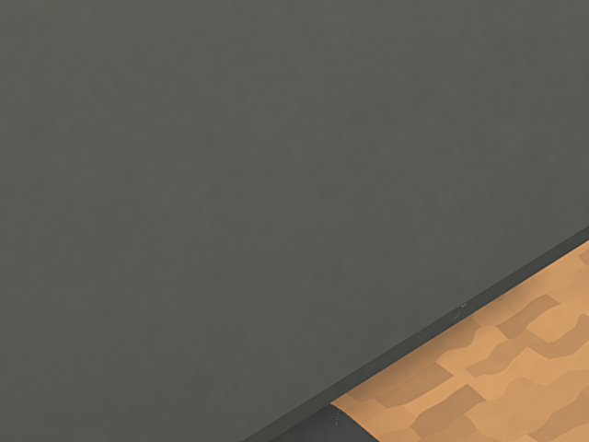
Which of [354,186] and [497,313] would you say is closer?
[354,186]

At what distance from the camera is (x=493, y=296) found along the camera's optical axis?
655 millimetres

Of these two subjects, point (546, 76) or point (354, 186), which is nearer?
point (354, 186)

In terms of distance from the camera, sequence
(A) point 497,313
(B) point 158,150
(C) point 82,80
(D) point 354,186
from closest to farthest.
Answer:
(C) point 82,80
(B) point 158,150
(D) point 354,186
(A) point 497,313

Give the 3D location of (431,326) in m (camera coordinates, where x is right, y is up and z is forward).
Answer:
(0.059, -0.045, 0.631)

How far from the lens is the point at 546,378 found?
30.71 inches

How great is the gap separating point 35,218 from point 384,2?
0.469ft

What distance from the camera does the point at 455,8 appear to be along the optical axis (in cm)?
52.5

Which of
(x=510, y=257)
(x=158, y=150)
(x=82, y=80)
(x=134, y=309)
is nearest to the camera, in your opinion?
(x=82, y=80)

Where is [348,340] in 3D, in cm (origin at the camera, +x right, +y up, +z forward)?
(2.2, -4.8, 59.0)

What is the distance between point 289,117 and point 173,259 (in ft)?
0.201

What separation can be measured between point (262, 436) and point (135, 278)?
129 mm

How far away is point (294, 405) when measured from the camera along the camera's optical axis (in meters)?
0.587

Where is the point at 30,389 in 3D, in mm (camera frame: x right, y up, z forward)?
(-85, -54, 474)

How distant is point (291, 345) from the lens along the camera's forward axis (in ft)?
1.849

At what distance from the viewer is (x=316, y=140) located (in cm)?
50.9

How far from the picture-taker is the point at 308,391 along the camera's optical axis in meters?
0.589

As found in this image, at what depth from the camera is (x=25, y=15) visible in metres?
0.394

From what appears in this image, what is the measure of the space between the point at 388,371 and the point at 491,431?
66mm

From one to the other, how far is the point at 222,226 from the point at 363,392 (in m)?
0.291

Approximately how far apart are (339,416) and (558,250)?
14.7 cm

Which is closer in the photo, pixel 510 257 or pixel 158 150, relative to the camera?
pixel 158 150

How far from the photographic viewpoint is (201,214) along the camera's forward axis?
1.597ft
